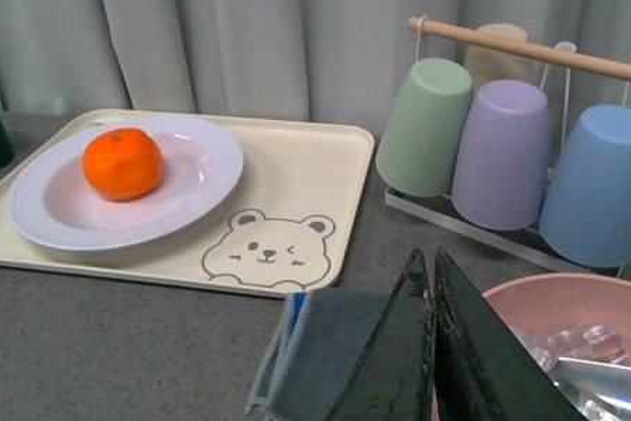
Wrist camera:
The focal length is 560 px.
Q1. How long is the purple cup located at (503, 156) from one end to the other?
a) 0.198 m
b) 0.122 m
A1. b) 0.122 m

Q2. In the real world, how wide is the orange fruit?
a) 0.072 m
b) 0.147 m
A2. a) 0.072 m

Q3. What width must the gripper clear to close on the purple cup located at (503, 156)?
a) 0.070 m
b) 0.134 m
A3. a) 0.070 m

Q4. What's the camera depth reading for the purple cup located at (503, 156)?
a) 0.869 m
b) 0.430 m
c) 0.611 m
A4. b) 0.430 m

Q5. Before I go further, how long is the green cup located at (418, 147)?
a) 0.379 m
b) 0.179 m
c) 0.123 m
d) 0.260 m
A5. c) 0.123 m

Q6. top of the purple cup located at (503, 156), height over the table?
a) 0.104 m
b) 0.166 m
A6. b) 0.166 m

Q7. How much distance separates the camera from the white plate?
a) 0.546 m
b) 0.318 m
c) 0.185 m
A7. a) 0.546 m

